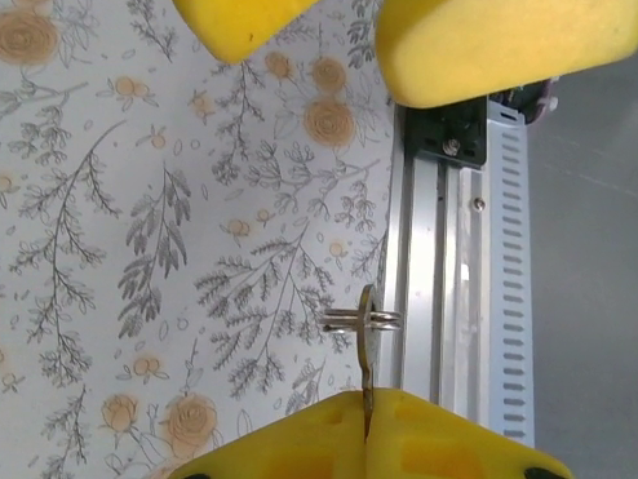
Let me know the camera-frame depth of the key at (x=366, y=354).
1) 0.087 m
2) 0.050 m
1
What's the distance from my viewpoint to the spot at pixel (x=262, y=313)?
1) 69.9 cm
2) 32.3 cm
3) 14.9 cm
2
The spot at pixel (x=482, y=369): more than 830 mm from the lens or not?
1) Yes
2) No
2
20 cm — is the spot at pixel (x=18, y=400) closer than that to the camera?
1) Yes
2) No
2
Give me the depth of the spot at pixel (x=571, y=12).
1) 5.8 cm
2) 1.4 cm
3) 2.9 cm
1
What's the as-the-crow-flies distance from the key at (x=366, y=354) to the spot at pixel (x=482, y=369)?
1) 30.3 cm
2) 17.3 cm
1
